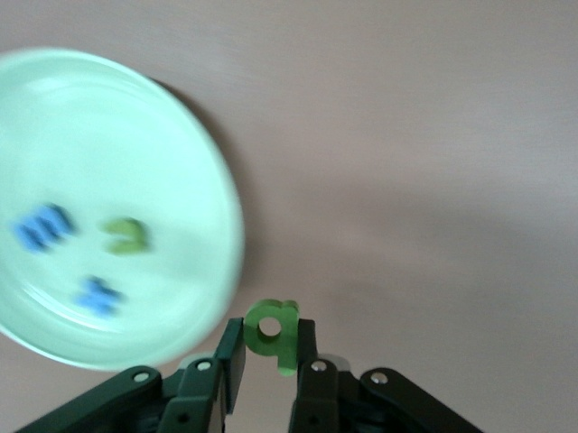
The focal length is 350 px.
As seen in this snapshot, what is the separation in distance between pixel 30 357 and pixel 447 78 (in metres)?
0.36

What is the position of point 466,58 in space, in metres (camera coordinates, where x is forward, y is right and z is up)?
(0.196, 0.099, 0.092)

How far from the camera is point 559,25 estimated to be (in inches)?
7.44

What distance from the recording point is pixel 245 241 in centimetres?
23.1

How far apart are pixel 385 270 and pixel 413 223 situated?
36 millimetres

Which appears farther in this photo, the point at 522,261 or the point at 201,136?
the point at 522,261

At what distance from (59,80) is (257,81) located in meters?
0.12

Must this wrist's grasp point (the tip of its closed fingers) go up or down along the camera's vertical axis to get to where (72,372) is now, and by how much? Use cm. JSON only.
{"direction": "down", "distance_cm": 5.6}

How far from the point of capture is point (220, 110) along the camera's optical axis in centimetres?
21.4

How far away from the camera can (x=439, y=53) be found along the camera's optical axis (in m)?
0.20

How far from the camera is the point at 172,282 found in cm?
23.7

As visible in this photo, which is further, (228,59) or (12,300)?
(12,300)

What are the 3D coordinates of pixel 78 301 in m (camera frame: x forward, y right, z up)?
(0.246, -0.152, -0.058)

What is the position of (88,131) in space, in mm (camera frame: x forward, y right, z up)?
(219, -128, 56)

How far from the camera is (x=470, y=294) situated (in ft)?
0.75

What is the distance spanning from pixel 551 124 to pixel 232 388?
22.1cm

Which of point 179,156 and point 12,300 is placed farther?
point 12,300

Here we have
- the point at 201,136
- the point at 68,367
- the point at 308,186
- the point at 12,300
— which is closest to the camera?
the point at 201,136

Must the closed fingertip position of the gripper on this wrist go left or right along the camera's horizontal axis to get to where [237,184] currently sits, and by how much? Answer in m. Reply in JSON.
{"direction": "left", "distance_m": 0.025}

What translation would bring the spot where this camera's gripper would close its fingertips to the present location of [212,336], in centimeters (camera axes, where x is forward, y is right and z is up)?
(8.7, -4.7, -2.2)

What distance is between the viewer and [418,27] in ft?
0.64

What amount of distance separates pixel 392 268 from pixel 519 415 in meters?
0.14

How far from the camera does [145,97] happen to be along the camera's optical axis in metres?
0.20

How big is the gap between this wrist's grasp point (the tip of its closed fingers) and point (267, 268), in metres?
0.08

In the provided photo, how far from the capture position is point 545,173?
207 mm

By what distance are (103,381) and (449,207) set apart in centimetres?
28.4

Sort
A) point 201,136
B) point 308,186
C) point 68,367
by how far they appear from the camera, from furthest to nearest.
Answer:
point 68,367, point 308,186, point 201,136
